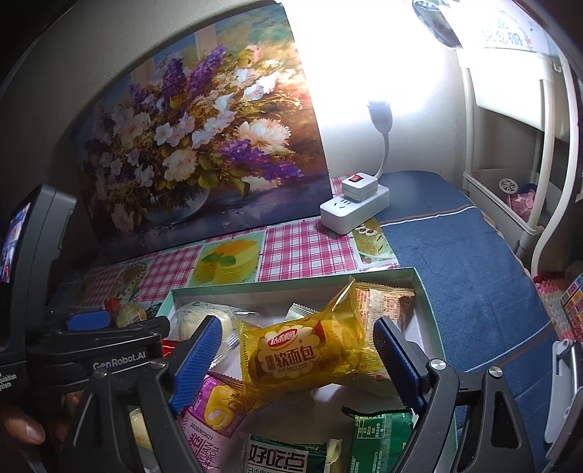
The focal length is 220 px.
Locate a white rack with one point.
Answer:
[510, 182]

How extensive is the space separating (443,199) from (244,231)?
0.357 metres

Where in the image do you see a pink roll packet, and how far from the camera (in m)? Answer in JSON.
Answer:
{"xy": [211, 418], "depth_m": 0.126}

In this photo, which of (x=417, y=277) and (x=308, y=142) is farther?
(x=308, y=142)

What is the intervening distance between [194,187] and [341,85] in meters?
0.333

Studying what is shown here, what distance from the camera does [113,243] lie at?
425 mm

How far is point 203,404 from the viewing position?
13.4 centimetres

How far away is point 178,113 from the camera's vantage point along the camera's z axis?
11.44 inches

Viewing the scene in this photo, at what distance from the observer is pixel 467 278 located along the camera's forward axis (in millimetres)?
201

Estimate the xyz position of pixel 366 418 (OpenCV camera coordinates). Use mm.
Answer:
(49, 110, 118)

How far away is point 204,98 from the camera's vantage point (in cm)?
27.9

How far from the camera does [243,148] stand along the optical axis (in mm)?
319

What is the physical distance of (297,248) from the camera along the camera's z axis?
1.033 ft

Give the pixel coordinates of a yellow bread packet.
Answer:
[302,353]

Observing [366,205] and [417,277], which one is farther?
[366,205]

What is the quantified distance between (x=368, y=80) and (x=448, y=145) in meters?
0.226

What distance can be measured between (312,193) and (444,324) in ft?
0.869

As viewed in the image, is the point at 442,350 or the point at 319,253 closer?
the point at 442,350

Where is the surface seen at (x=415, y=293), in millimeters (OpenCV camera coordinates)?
(118, 37, 196)

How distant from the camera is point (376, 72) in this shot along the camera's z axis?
29.9cm
